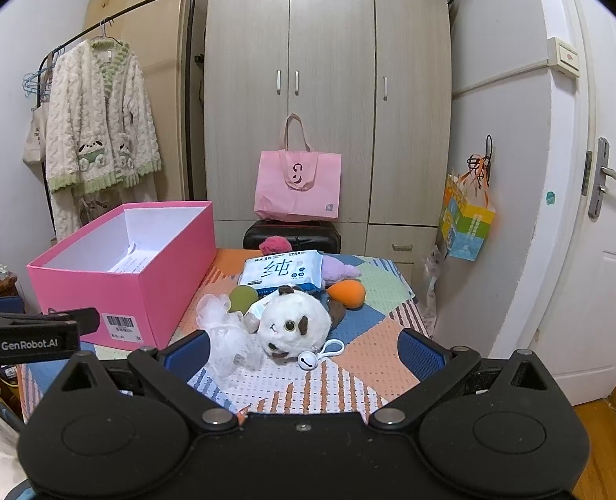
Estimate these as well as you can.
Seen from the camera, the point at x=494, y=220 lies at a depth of 786 millimeters.
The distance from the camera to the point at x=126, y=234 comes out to 523 millimeters.
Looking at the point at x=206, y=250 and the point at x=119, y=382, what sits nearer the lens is the point at x=119, y=382.
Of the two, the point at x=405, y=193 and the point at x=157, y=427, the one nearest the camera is the point at x=157, y=427.
